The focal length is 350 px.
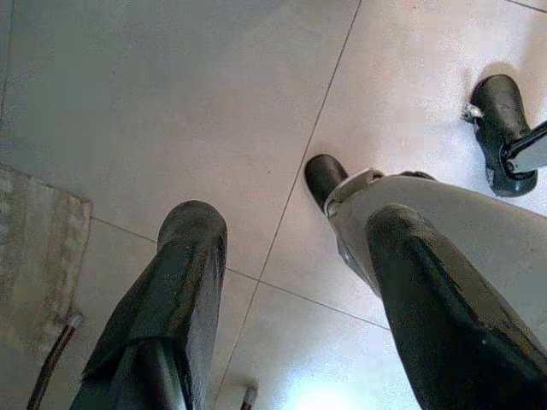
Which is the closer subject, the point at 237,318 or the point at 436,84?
the point at 436,84

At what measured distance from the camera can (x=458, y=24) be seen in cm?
52.1

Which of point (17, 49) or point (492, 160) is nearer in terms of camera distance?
point (492, 160)

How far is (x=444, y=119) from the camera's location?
1.826 feet

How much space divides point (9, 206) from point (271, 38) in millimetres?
600

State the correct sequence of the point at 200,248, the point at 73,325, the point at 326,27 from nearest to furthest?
the point at 200,248 < the point at 326,27 < the point at 73,325

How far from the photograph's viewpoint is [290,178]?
60.5 cm

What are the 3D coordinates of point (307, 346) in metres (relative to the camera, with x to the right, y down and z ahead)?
(0.060, 0.278, 0.679)

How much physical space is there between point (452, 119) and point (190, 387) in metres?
0.600

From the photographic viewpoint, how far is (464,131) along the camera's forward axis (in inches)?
22.00

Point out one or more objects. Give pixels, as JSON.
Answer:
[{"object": "floor", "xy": [172, 95]}]

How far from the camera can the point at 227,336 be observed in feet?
2.268

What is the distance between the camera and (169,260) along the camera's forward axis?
70mm

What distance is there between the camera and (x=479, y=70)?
53.6 cm

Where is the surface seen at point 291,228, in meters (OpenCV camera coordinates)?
(0.026, 0.044, 0.627)

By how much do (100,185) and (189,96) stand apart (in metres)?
0.242

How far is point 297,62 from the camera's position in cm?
55.7
